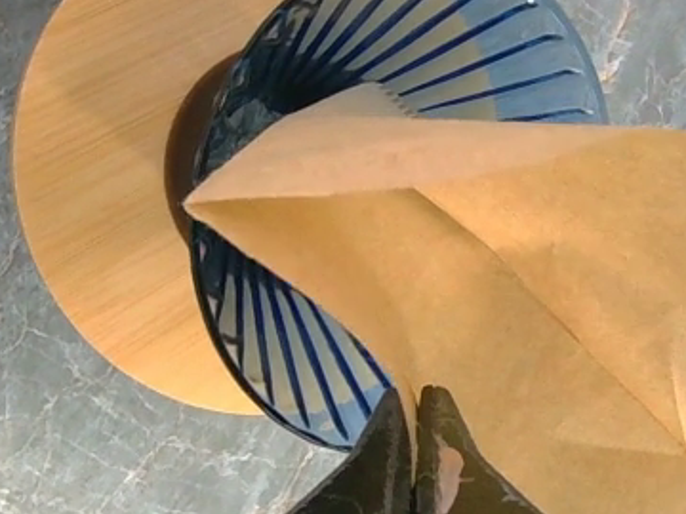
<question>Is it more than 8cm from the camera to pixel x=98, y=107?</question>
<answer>yes</answer>
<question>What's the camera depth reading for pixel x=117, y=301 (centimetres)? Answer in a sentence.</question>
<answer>I'd estimate 18.8cm.</answer>
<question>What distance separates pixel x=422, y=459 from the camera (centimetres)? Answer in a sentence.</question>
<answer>Pixel x=422, y=459 sits about 10.4cm away.</answer>
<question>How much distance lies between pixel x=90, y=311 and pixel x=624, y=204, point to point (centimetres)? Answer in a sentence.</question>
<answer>I'd say 11.5cm.</answer>
